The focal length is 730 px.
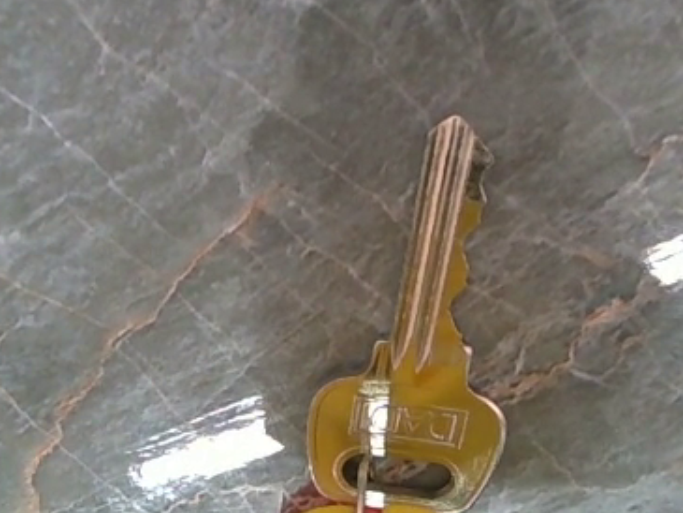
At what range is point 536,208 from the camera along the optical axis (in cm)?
8.3

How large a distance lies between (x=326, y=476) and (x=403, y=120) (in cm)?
4.8

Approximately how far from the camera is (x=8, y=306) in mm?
98

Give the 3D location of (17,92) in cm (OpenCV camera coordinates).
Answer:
(-3.8, -1.9, 8.7)

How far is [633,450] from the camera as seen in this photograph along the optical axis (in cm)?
9.3

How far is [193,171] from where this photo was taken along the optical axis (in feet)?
0.287

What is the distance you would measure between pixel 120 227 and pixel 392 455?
45mm

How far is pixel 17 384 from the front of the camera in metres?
0.103

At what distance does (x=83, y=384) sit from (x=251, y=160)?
0.041m

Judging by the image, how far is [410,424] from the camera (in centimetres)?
9.3

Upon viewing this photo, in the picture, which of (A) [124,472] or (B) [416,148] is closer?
(B) [416,148]

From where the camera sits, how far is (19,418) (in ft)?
0.344

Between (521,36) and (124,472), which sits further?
(124,472)

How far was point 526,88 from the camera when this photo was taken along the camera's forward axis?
79 mm

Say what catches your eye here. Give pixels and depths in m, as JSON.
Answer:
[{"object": "key", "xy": [431, 315], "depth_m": 0.088}]

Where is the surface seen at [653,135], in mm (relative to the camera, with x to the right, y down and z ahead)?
(34, -13, 79)
